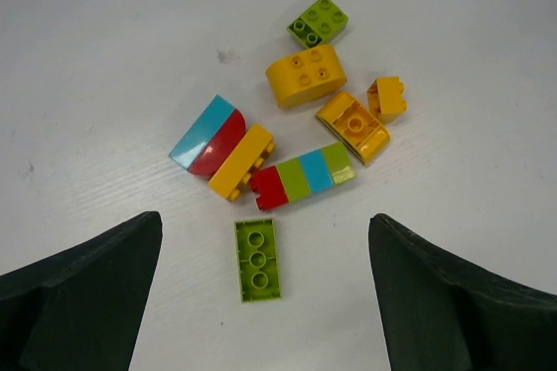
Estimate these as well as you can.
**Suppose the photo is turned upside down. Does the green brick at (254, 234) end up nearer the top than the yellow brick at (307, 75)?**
yes

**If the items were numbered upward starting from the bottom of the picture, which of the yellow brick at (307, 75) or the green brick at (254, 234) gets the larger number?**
the yellow brick

